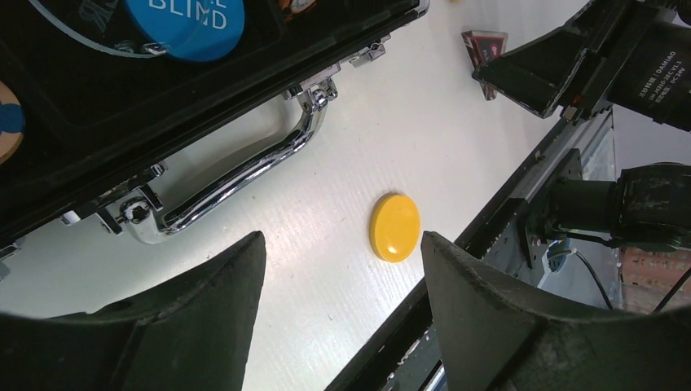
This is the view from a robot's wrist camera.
Ranking the yellow button @ <394, 227> and point <436, 282> by distance from the camera, which comes out farther?
the yellow button @ <394, 227>

Camera distance of point <176, 316>? Round it.
3 in

Which is farther out, point <173, 81> or point <522, 341>?
point <173, 81>

